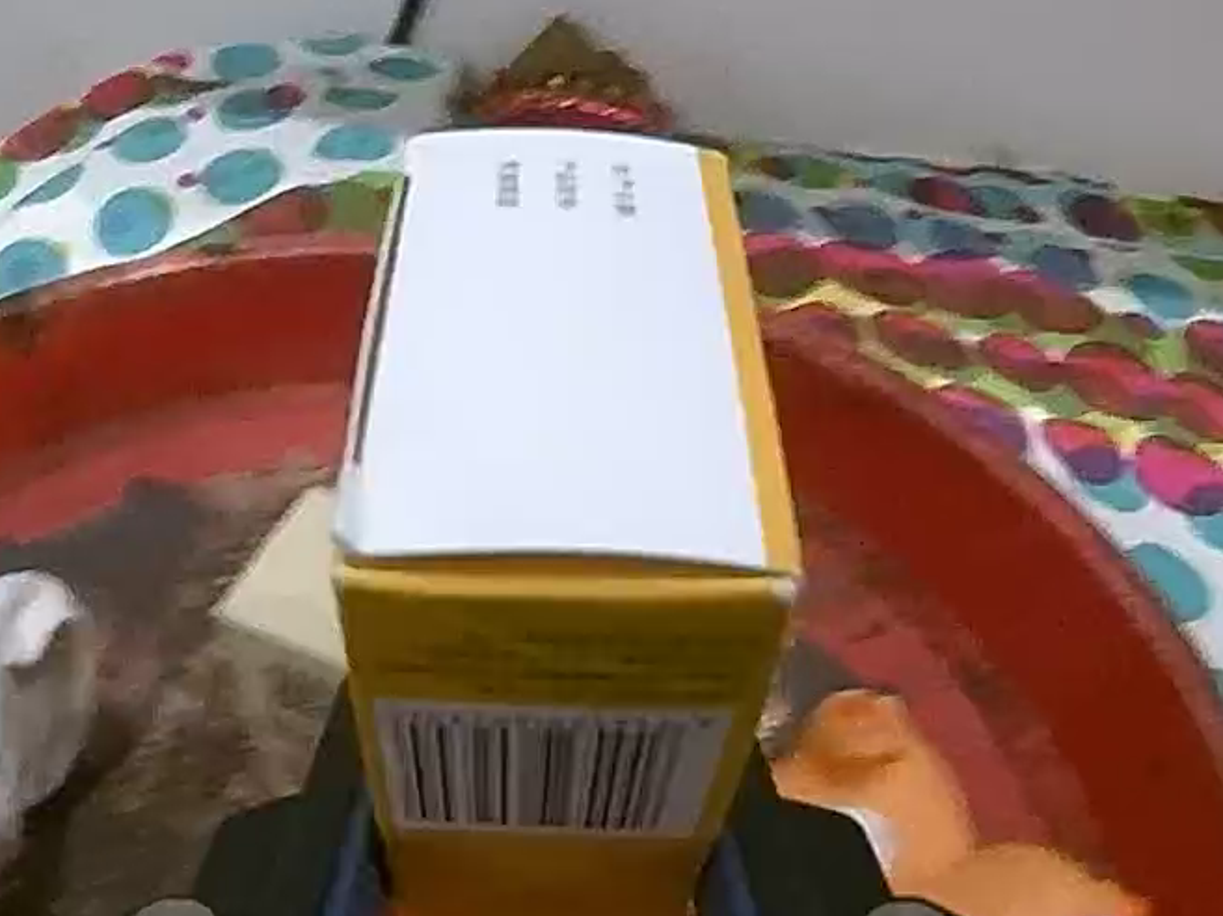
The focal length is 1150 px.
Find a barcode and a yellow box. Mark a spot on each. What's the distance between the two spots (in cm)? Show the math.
Barcode: pixel (527, 769), depth ≈ 8.2 cm
Yellow box: pixel (568, 552), depth ≈ 6.8 cm
Gap in the image plane ≈ 1.8 cm
Depth gap = 8.2 − 6.8 = 1.4 cm
Straight-line distance = √(gap in the image plane² + depth gap²) = √(1.8² + 1.4²) = 2.3 cm
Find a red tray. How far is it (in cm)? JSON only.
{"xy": [62, 425], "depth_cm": 26.3}
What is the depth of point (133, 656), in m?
0.224
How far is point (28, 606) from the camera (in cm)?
18.1
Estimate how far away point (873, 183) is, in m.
0.373
